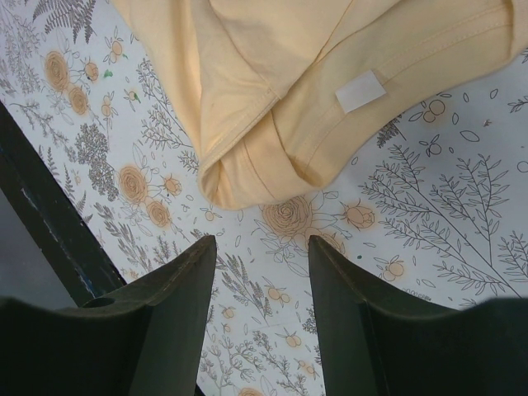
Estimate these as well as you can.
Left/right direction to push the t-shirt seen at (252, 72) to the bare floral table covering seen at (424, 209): right.
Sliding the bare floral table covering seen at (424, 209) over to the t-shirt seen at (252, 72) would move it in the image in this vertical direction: up.
